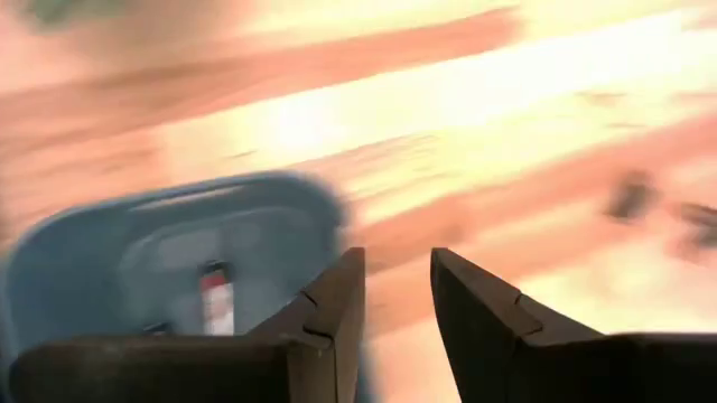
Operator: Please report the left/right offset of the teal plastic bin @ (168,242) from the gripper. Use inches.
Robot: Left 5.1in.
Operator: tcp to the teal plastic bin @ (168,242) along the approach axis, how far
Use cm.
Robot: 10.5cm.
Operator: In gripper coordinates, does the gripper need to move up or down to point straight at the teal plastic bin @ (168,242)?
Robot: Down.
